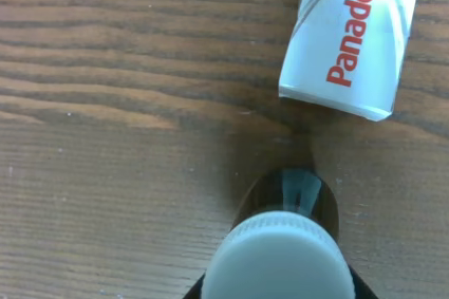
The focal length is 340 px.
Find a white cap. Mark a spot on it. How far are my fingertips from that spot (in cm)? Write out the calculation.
Where the fingertips would meet: at (265, 285), depth ≈ 9.5 cm
White cap: at (277, 291), depth ≈ 6.2 cm
Forward = object depth − fingertip depth = 6.2 − 9.5 = -3.3 cm
Right of the fingertips ≈ 0.2 cm
Down from the fingertips ≈ -1.1 cm
Total distance = √(forward² + right² + down²) = √((-3.3)² + 0.2² + (-1.1)²) = 3.5 cm
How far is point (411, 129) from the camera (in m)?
0.172
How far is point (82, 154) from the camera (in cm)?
18.5
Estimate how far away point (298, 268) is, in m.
0.062
